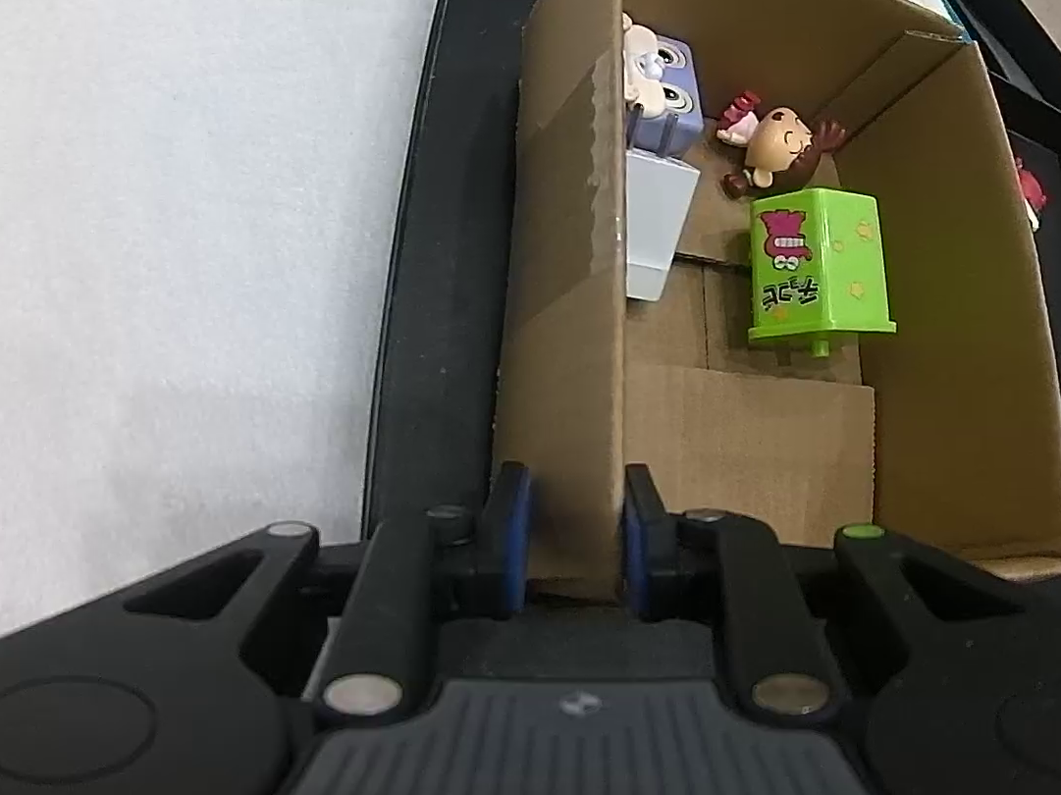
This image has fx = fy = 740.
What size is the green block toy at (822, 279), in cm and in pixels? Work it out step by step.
Physical size ≈ 6.0 cm
Endpoints: (822, 356), (824, 188)
Size in the image = √((824 − 822)² + (356 − 188)²) = 168 px
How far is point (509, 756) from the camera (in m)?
0.05
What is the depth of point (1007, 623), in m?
0.06
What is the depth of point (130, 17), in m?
0.23
